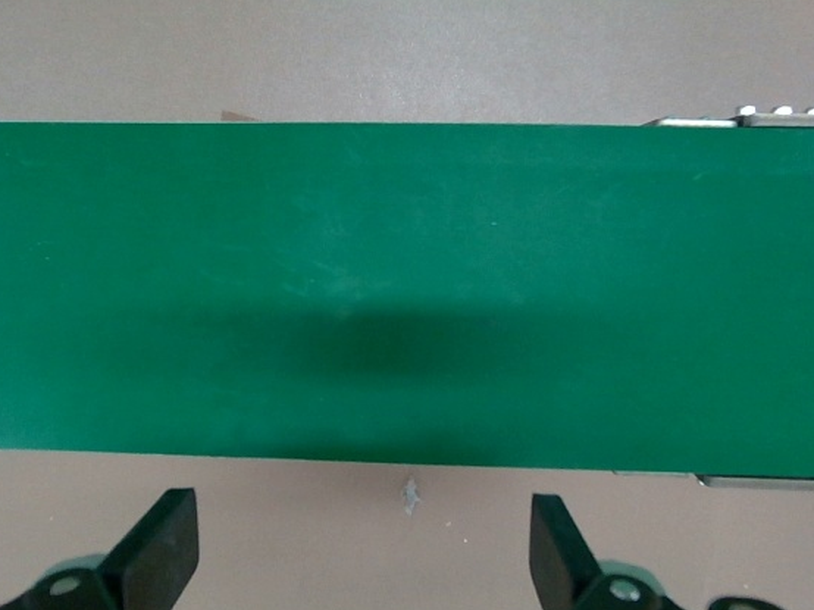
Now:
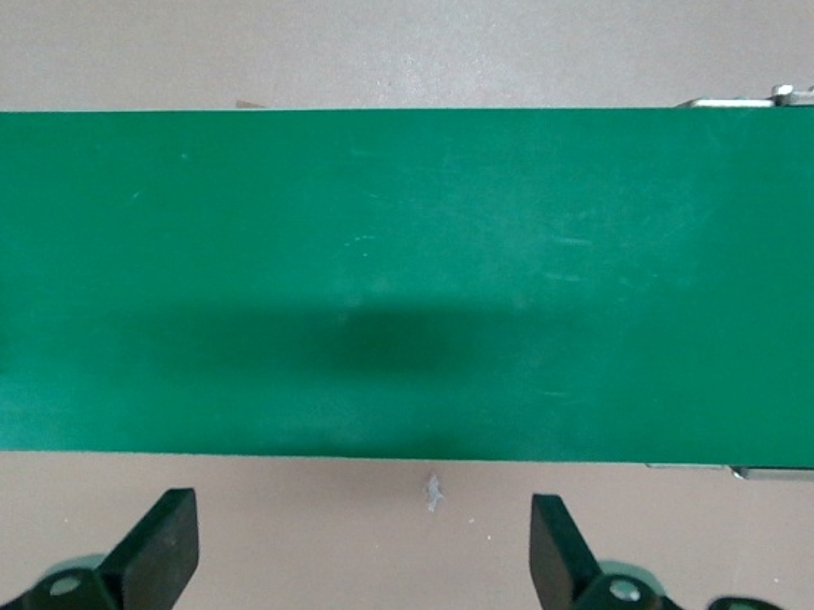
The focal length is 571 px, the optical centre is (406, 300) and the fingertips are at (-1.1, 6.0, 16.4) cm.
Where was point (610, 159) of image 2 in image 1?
[582, 174]
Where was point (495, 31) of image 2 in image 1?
[475, 47]
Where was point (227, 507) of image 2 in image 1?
[218, 508]
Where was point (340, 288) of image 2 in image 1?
[336, 292]
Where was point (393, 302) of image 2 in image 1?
[388, 306]
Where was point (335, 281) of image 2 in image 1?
[331, 285]
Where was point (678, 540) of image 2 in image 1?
[648, 544]
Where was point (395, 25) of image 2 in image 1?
[377, 40]
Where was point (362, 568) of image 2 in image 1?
[343, 569]
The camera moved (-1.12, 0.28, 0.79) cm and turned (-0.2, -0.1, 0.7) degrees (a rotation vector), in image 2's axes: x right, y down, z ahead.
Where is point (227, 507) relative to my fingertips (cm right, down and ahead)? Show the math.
In image 1: (218, 508)
Lens distortion: small
With the camera's turn undone = (218, 508) rotated by (0.2, 0.1, -0.7) degrees = (222, 508)
Parallax in x = 222 − 227 = -5 px, too small to triangulate
Estimated depth ≈ 33.5 cm
Right of the camera ≈ -10.6 cm
Down from the camera ≈ 12.3 cm
From the fingertips = (right, down, depth) − fingertips = (-10.6, 12.3, 33.5) − (-1.1, 6.0, 16.4) = (-9.5, 6.3, 17.1) cm
Between the fingers? no
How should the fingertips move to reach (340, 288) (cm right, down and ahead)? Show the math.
In image 1: (336, 292)
Lens distortion: small
With the camera's turn undone = (336, 292) rotated by (0.2, 0.1, -0.7) degrees = (337, 291)
Parallax in x = 337 − 340 = -3 px, too small to triangulate
Estimated depth ≈ 24.0 cm
Right of the camera = (x − centre x) × depth / focal length = (340 − 406) × 24.0 / 571 = -2.8 cm
Down from the camera = (y − centre y) × depth / focal length = (288 − 300) × 24.0 / 571 = -0.5 cm
From the fingertips = (right, down, depth) − fingertips = (-2.8, -0.5, 24.0) − (-1.1, 6.0, 16.4) = (-1.7, -6.5, 7.6) cm
Between the fingers? no
